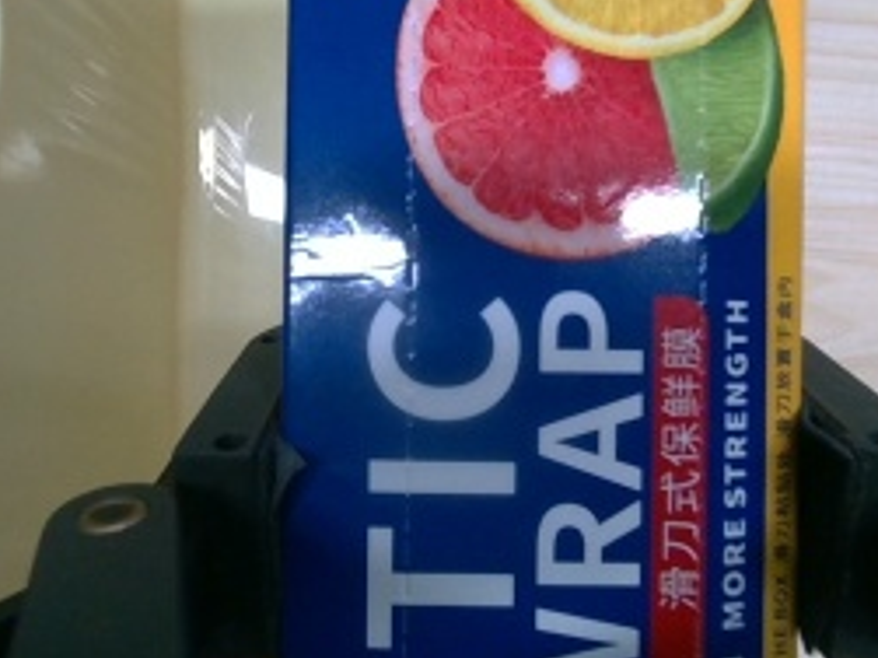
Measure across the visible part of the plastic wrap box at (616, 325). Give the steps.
True size: about 5.4 cm
Endpoints: (285, 325), (799, 325)
Apparent size = 799 - 285 = 514 px
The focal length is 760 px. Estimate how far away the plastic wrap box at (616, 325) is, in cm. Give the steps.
Distance from the camera = focal length * true size / apparent size = 760 * 5.4 / 514 = 8.0 cm
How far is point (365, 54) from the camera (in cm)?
7.9
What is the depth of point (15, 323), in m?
0.168
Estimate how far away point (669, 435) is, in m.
0.079
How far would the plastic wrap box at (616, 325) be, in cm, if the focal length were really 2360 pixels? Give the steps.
Distance from the camera = focal length * true size / apparent size = 2360 * 5.4 / 514 = 24.8 cm
